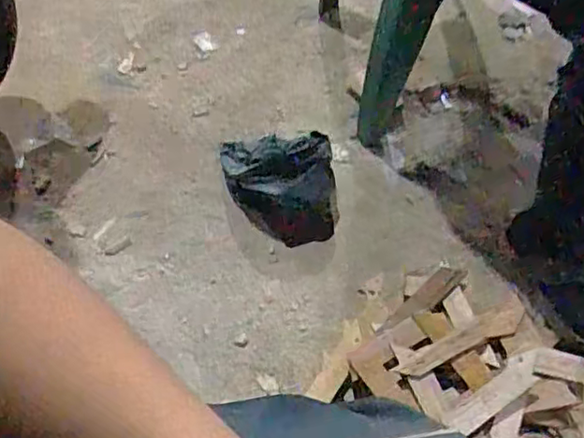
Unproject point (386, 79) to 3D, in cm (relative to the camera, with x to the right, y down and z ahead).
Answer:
(16.1, -23.9, 111.8)

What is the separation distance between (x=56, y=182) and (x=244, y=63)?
0.427 m

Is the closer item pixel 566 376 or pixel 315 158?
pixel 566 376

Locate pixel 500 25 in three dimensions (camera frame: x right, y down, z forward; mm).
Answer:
(404, -374, 1281)

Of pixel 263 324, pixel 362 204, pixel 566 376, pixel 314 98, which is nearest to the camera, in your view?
pixel 566 376

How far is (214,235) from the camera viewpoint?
1064mm

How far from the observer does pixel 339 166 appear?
44.79 inches

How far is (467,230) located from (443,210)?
0.190 ft

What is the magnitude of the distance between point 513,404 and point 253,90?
2.405 feet

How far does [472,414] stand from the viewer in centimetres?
84.4

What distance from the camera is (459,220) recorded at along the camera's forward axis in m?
1.060

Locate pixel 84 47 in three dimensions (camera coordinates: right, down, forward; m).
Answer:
(-0.448, -0.370, 1.383)

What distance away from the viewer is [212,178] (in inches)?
43.18

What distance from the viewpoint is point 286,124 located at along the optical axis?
1199 millimetres

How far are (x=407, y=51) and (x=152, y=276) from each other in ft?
1.819

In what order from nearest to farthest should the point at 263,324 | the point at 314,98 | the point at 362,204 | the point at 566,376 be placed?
1. the point at 566,376
2. the point at 263,324
3. the point at 362,204
4. the point at 314,98

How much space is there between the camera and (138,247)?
1.063 metres

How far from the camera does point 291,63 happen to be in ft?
4.180

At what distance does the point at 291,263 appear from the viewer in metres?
1.037

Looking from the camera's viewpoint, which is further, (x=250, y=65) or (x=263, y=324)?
(x=250, y=65)

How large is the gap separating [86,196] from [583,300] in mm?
829

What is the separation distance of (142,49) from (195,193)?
380 millimetres

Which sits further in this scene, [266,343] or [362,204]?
[362,204]
